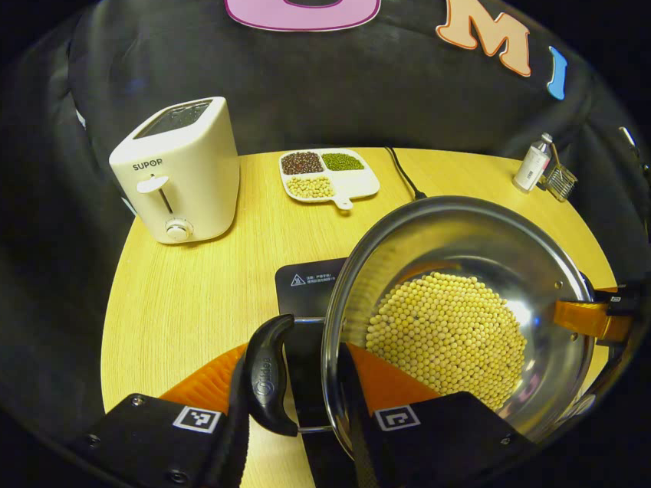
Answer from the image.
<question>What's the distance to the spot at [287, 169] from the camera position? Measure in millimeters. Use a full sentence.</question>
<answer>From where the picture was taken, the spot at [287, 169] is about 381 millimeters away.</answer>
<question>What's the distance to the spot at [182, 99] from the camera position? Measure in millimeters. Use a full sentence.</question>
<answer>From where the picture was taken, the spot at [182, 99] is about 302 millimeters away.</answer>
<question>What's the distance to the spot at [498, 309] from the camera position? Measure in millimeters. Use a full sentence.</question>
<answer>From where the picture was taken, the spot at [498, 309] is about 185 millimeters away.</answer>
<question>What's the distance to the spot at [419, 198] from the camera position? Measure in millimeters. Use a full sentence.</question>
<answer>From where the picture was taken, the spot at [419, 198] is about 351 millimeters away.</answer>
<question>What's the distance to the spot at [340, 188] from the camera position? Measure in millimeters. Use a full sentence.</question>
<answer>From where the picture was taken, the spot at [340, 188] is about 359 millimeters away.</answer>
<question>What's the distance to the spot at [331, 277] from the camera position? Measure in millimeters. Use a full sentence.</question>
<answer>From where the picture was taken, the spot at [331, 277] is about 220 millimeters away.</answer>
